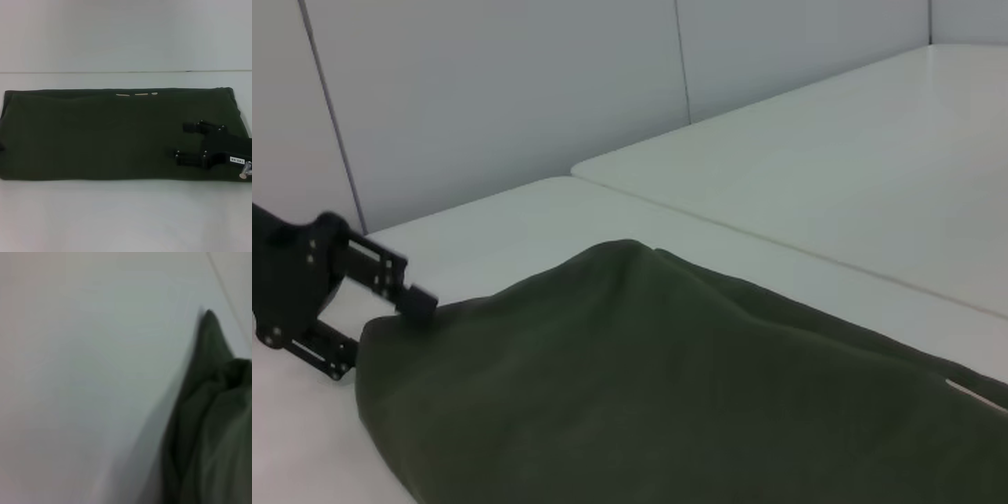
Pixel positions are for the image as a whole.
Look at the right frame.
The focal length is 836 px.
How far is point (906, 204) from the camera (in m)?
0.629
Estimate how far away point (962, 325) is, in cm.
45.4
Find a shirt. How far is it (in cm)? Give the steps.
Location: (727, 403)
Edge pixels: (356, 383), (1005, 383)
Apparent span = 1005 − 356 = 649 px
Real span ≈ 33.6 cm
Distance from the camera = focal length × real span / apparent span = 836 × 33.6 / 649 = 43.3 cm
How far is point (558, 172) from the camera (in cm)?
89.0
